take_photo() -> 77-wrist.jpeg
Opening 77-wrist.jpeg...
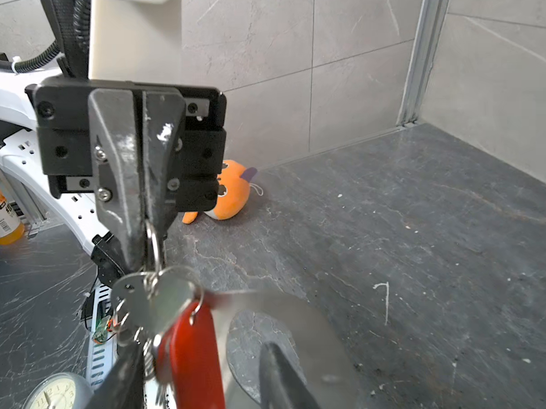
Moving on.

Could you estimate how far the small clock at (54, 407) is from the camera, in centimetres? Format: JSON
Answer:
{"estimate_cm": 33.0}
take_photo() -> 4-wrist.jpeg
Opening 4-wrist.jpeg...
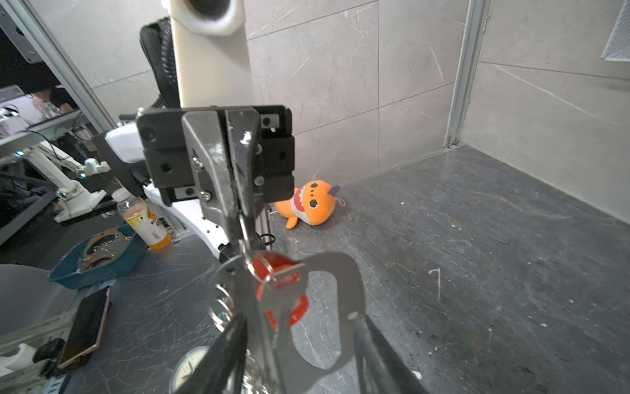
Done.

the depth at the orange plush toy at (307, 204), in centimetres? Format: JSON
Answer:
{"estimate_cm": 58.4}
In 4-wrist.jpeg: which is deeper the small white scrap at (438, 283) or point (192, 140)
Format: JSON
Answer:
{"estimate": "small white scrap at (438, 283)"}
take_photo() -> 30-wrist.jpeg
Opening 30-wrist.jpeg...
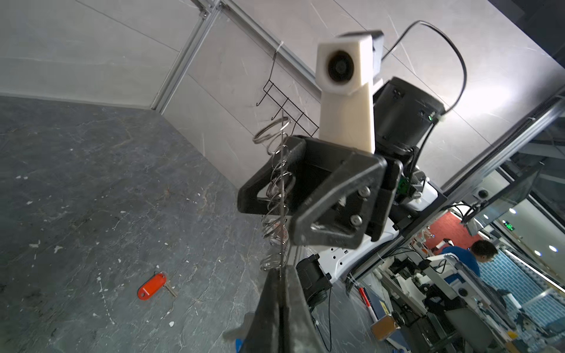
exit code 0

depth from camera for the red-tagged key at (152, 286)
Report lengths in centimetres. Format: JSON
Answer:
{"estimate_cm": 34.3}
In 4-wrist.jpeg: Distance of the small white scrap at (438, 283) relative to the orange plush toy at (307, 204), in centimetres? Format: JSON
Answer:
{"estimate_cm": 32.8}
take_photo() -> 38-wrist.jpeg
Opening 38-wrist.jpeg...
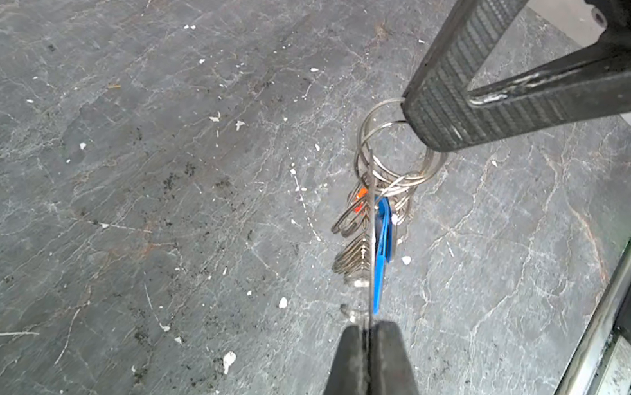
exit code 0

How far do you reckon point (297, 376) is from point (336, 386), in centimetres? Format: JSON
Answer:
{"estimate_cm": 27.5}
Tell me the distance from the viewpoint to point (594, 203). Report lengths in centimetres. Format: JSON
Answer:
{"estimate_cm": 45.4}
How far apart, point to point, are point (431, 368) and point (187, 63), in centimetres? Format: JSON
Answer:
{"estimate_cm": 36.3}
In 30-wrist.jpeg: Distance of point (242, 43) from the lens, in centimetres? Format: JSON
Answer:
{"estimate_cm": 73.3}
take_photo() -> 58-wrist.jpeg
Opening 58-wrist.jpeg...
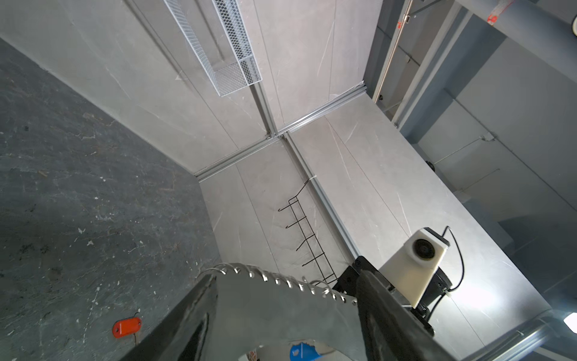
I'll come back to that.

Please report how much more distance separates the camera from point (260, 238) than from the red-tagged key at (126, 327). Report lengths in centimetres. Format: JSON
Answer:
{"estimate_cm": 52.9}
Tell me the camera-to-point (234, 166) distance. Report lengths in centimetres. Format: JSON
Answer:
{"estimate_cm": 100.7}
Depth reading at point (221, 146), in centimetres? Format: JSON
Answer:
{"estimate_cm": 91.1}
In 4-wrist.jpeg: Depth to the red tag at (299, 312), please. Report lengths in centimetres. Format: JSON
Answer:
{"estimate_cm": 10.1}
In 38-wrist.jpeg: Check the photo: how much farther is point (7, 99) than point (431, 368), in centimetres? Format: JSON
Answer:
{"estimate_cm": 6.1}
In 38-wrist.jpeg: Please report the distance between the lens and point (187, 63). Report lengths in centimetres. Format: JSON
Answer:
{"estimate_cm": 46.9}
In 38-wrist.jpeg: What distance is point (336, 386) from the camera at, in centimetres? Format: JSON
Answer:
{"estimate_cm": 8.6}
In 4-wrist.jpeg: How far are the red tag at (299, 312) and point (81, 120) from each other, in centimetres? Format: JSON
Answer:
{"estimate_cm": 96.8}
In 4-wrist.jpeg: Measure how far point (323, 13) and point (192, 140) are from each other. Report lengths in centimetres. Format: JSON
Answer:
{"estimate_cm": 59.9}
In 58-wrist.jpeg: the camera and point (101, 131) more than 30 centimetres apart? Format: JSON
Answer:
{"estimate": true}
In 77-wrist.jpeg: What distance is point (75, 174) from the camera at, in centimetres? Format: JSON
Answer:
{"estimate_cm": 14.6}
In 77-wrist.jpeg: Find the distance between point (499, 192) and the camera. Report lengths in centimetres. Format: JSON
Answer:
{"estimate_cm": 66.9}
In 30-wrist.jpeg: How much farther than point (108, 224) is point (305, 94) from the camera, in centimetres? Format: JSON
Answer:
{"estimate_cm": 35.3}
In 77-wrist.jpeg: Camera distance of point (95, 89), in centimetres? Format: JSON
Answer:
{"estimate_cm": 12.5}
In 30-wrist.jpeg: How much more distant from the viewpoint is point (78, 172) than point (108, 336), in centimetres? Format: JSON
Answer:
{"estimate_cm": 13.3}
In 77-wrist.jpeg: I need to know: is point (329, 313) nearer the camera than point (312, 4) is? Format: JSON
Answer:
{"estimate": true}
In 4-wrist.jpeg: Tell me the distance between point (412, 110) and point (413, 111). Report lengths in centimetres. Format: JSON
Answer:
{"estimate_cm": 0.7}
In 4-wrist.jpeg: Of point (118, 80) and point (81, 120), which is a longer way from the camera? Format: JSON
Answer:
{"estimate": "point (81, 120)"}
